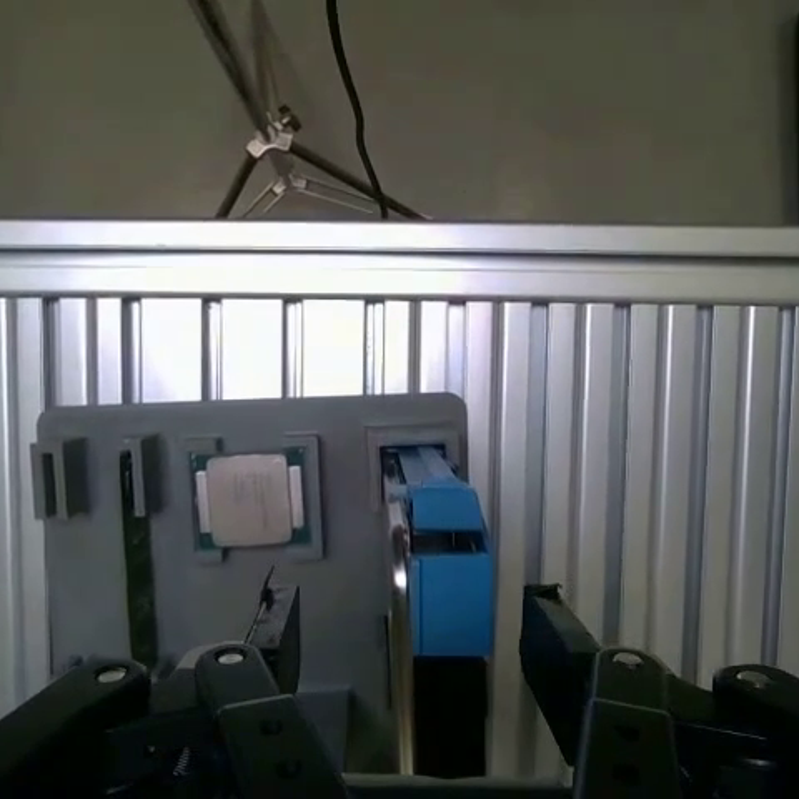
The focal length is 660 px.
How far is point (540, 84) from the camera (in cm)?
109.9
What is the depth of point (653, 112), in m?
1.100
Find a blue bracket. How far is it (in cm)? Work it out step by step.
Location: (450, 578)
Edges: (412, 554), (488, 547)
Size in the image = √((488 − 412)² + (554 − 547)²) = 76 px
Real size ≈ 2.0 cm
Depth = focal length × real size / size in the image = 660 × 2.0 / 76 = 17.4 cm
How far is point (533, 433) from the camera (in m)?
0.320
